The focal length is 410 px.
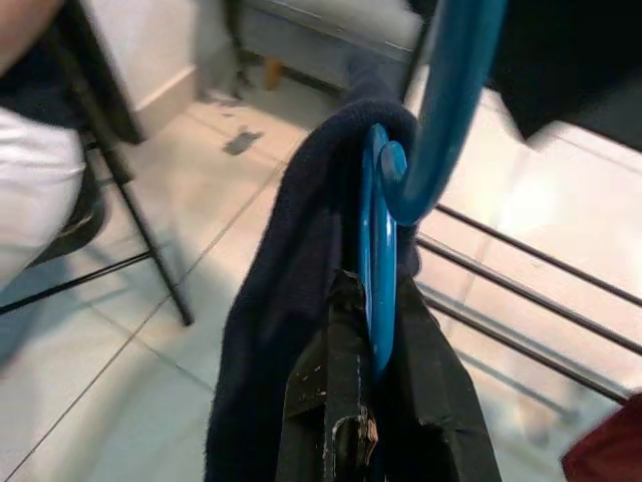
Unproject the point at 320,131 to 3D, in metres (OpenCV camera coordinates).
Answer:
(-0.001, -0.031, 0.117)

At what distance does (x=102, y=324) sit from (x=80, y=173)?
1.603 ft

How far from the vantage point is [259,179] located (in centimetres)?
90.9

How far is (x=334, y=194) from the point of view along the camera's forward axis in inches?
4.82

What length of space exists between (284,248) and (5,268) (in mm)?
342

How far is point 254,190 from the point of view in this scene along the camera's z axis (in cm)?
89.3

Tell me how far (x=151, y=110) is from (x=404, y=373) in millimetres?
942

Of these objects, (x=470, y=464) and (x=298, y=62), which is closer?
(x=470, y=464)

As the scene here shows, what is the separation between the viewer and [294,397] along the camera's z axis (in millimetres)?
69

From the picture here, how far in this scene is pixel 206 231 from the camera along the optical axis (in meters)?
0.841

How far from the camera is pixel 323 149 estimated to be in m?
0.118

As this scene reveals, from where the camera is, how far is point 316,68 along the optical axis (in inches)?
34.39

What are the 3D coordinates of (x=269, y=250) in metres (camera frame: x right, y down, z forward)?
(-0.017, 0.003, 0.132)

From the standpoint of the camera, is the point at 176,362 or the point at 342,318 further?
the point at 176,362

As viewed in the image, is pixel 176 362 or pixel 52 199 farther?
pixel 176 362

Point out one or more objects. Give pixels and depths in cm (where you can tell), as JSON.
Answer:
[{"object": "blue hanger", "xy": [379, 262]}, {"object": "hook", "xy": [441, 109], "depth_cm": 5.2}]

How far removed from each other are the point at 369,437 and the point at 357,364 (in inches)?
0.46

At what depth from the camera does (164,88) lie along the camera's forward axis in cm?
85.0
